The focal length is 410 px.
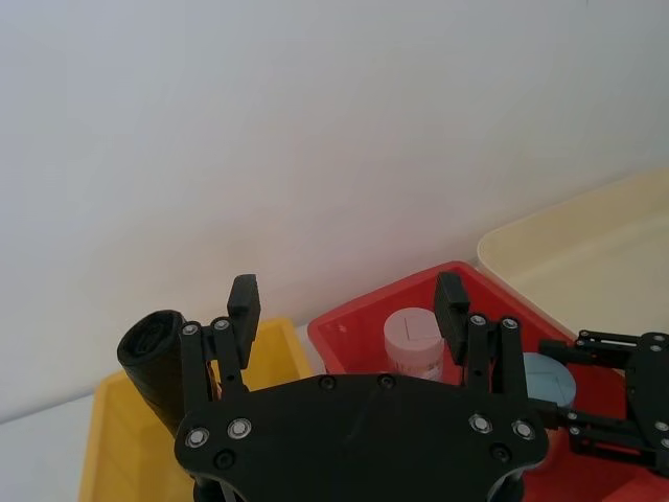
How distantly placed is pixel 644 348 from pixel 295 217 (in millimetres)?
293

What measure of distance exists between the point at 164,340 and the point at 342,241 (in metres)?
0.23

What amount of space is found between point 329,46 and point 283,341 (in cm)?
27.0

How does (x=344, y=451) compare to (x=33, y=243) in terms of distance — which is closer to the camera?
(x=344, y=451)

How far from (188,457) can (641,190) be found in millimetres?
644

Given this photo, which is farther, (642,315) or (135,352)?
(642,315)

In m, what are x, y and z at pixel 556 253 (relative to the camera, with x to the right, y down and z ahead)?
(0.282, 0.001, 0.517)

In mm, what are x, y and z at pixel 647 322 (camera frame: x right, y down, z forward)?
(349, 78, 452)

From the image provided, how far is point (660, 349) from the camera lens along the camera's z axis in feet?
0.79

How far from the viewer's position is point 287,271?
43.9 cm

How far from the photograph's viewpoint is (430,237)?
0.49 metres

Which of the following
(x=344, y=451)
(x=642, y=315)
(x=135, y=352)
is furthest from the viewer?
(x=642, y=315)

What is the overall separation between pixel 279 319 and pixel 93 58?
0.875ft

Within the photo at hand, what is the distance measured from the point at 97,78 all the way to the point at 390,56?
0.805 ft

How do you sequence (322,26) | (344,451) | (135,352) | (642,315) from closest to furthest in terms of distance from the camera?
(344,451) < (135,352) < (322,26) < (642,315)

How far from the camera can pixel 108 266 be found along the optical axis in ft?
1.27

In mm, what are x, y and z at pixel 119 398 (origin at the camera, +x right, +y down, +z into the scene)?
(-200, 137, 382)

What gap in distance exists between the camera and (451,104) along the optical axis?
0.42m

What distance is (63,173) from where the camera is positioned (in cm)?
33.6

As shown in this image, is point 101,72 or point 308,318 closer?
point 101,72

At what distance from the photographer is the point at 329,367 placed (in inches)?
13.87

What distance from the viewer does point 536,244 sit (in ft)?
1.63

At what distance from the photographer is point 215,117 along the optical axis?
0.34 m
